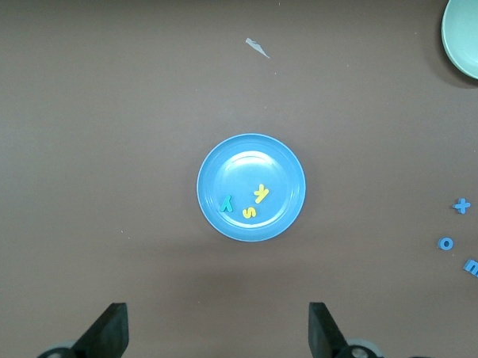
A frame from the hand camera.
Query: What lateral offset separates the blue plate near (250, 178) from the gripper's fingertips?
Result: 3.2 cm right.
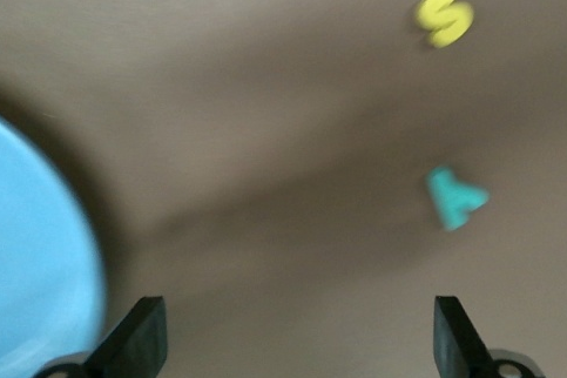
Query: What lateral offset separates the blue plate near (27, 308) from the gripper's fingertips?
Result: 14.0 cm left.
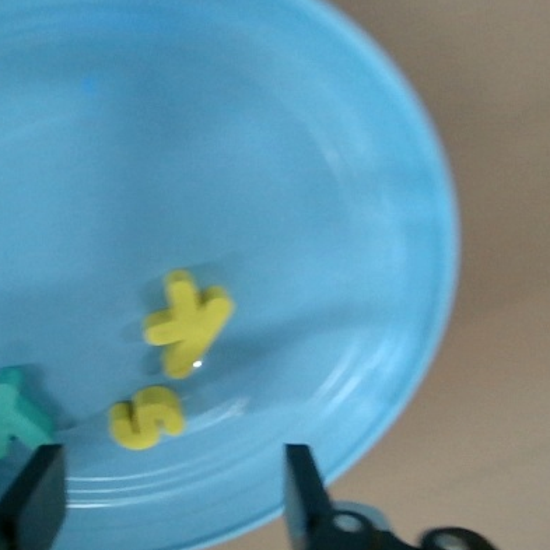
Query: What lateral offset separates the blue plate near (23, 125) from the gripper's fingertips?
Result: 3.7 cm left.
